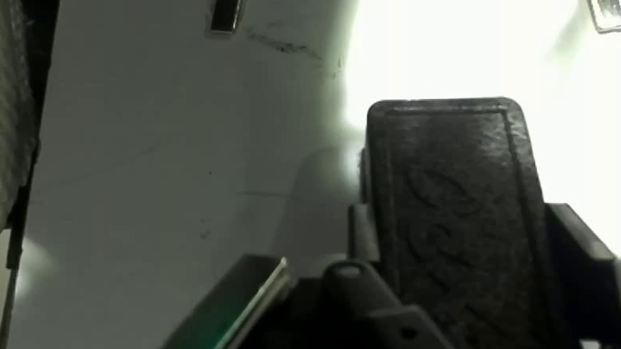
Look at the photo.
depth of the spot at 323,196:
0.208 metres
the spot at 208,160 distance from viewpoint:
0.219 metres
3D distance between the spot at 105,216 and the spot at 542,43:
0.173 metres
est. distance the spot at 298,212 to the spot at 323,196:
0.011 metres
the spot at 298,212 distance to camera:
0.208 metres
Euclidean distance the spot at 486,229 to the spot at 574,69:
0.088 metres
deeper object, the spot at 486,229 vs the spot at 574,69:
The spot at 574,69
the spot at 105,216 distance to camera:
0.222 metres
